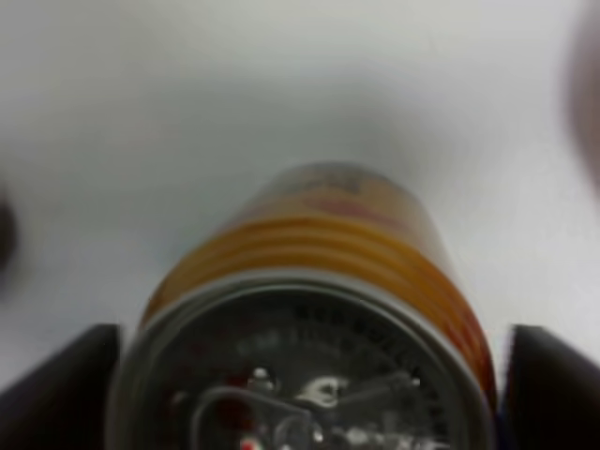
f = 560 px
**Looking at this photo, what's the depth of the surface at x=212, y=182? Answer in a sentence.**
The estimated depth of the surface at x=212, y=182 from the camera is 6.5 in.

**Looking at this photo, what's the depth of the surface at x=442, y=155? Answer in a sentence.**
The estimated depth of the surface at x=442, y=155 from the camera is 6.1 in.

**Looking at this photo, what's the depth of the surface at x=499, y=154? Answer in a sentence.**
The estimated depth of the surface at x=499, y=154 from the camera is 6.0 in.

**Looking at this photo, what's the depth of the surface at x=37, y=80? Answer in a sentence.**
The estimated depth of the surface at x=37, y=80 from the camera is 6.6 in.

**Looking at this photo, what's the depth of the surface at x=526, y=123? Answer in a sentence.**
The estimated depth of the surface at x=526, y=123 from the camera is 5.9 in.

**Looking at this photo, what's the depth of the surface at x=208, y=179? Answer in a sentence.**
The estimated depth of the surface at x=208, y=179 from the camera is 6.5 in.

